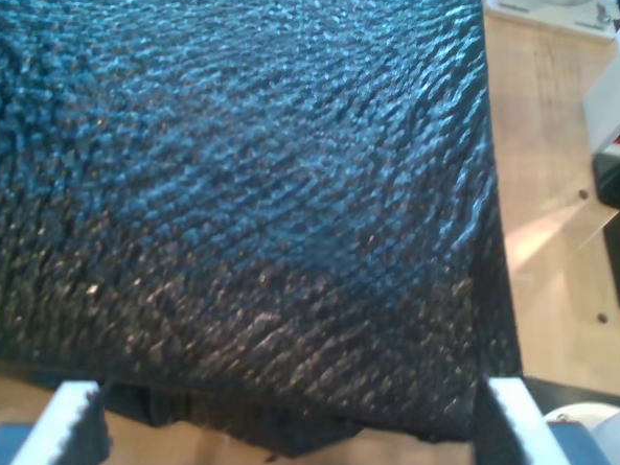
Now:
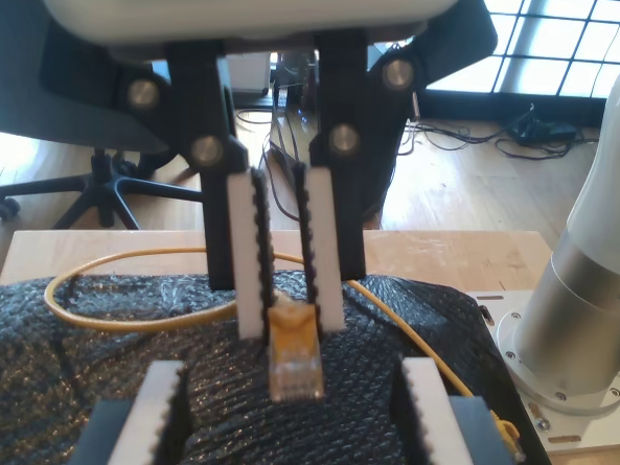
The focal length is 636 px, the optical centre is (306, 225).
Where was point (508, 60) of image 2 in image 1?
out of view
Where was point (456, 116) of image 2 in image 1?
out of view
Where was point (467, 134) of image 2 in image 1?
out of view
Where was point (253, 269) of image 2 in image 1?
out of view
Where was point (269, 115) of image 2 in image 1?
out of view
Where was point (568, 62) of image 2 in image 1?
out of view
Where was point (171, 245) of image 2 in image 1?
out of view
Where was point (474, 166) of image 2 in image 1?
out of view
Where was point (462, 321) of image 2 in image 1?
out of view
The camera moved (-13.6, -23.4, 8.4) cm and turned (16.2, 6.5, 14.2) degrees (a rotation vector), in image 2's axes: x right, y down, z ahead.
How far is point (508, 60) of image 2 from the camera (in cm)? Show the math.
Same point in image 1: out of view, so can't triangulate
Estimated depth: about 248.7 cm
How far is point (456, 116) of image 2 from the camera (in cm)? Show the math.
Same point in image 1: out of view, so can't triangulate
Estimated depth: about 262.0 cm
